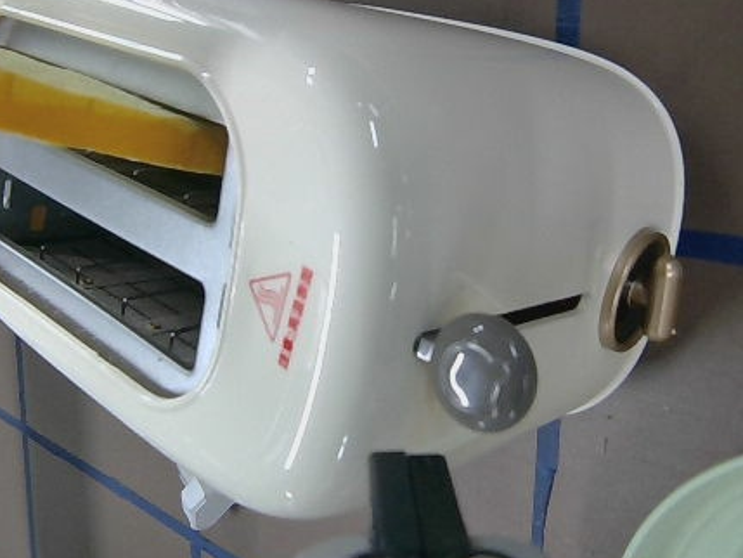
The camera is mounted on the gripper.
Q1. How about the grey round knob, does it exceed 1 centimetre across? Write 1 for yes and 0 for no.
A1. 1

